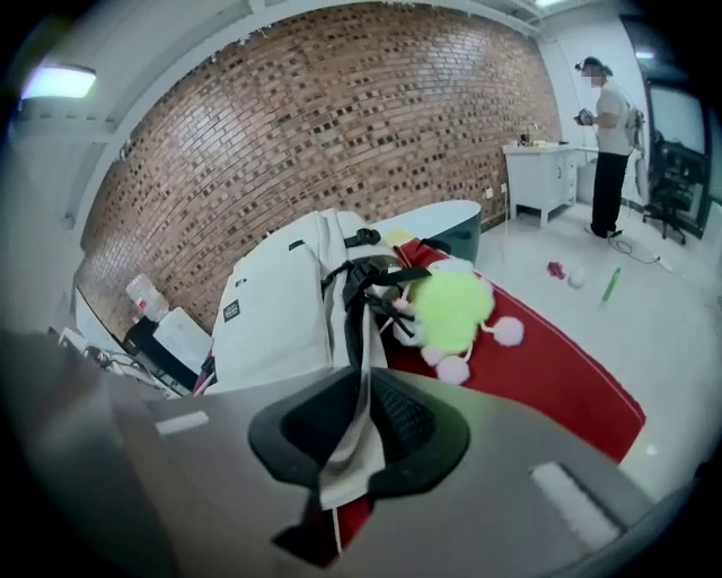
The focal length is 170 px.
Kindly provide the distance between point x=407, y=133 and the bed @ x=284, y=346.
I can't tell, because I don't see any bed.
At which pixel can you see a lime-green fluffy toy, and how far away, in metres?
x=451, y=312, 0.162 m
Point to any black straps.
x=367, y=282
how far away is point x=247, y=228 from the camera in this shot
Looks like 1.103 m.
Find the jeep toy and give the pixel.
No jeep toy in view, so I can't say.
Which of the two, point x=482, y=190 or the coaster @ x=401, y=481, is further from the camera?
I can't find the coaster in this picture.
